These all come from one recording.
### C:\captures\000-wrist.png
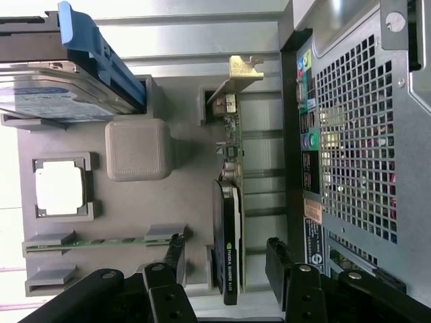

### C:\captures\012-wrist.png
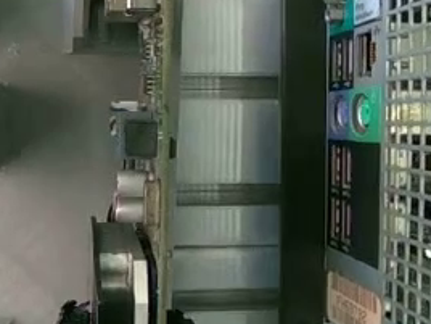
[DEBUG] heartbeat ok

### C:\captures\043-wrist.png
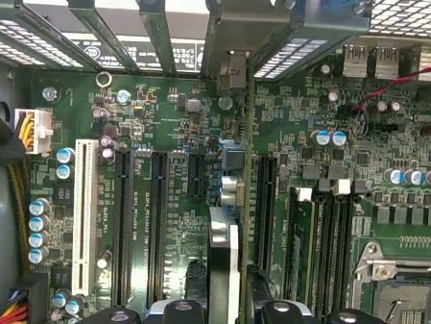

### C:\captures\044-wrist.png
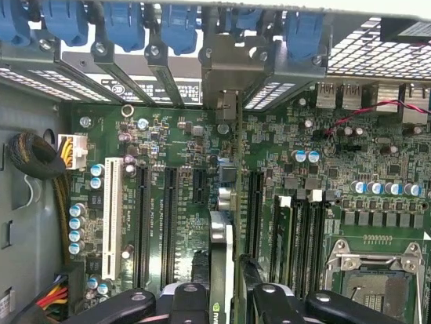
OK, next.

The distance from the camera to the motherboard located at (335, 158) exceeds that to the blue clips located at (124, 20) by 12.9cm.
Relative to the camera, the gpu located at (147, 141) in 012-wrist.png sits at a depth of 14.9cm.
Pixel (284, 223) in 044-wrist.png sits 21.2cm from the camera.
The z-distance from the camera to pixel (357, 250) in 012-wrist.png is 21.2cm.
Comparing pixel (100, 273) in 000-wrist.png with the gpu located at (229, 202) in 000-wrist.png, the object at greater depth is the gpu located at (229, 202) in 000-wrist.png.
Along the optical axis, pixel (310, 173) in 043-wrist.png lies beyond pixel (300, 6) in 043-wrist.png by 11.1cm.
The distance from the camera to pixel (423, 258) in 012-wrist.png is 17.6cm.
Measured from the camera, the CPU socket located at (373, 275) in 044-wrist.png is 23.2cm away.
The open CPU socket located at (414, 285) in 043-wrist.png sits 23.1cm from the camera.
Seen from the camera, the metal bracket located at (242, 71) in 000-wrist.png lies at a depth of 14.4cm.
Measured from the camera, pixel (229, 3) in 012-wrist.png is 24.0cm away.
